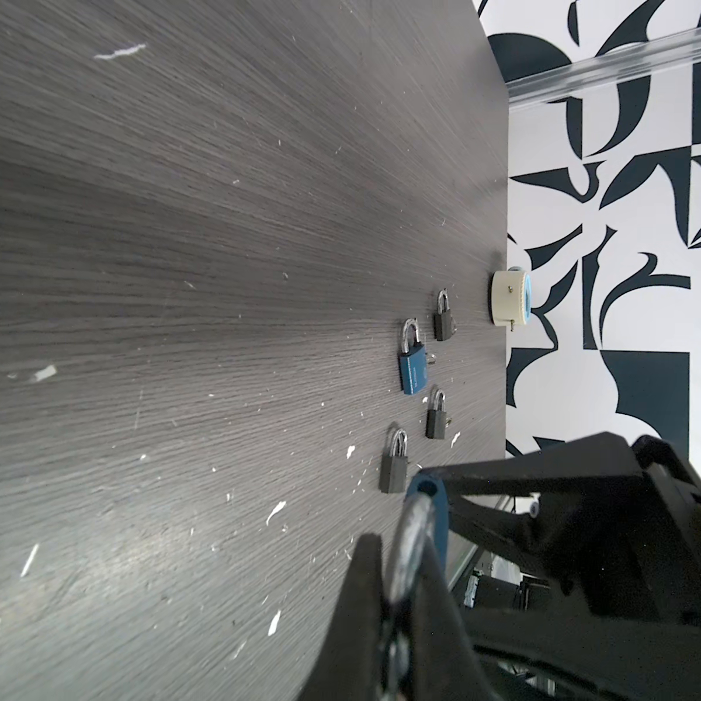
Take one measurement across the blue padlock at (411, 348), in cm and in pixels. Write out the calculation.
Actual size ≈ 6.6 cm
Opposite edges: (409, 318), (414, 393)
Size in pixels = √((414 - 409)² + (393 - 318)²) = 75 px
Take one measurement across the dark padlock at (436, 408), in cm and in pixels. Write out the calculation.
Actual size ≈ 5.0 cm
Opposite edges: (435, 438), (438, 390)
Size in pixels = √((438 - 435)² + (438 - 390)²) = 48 px
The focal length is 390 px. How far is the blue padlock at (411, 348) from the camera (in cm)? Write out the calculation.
Depth = focal length × actual size / size in pixels = 390 × 6.6 / 75 = 34.3 cm
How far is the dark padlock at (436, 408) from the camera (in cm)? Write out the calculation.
Depth = focal length × actual size / size in pixels = 390 × 5.0 / 48 = 40.6 cm
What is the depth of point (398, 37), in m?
0.351
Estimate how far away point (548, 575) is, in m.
0.161
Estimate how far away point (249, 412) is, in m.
0.209
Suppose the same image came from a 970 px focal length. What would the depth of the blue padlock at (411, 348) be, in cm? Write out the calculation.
Depth = focal length × actual size / size in pixels = 970 × 6.6 / 75 = 85.4 cm
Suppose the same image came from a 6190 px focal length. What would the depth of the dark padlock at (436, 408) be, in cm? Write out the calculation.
Depth = focal length × actual size / size in pixels = 6190 × 5.0 / 48 = 644.8 cm
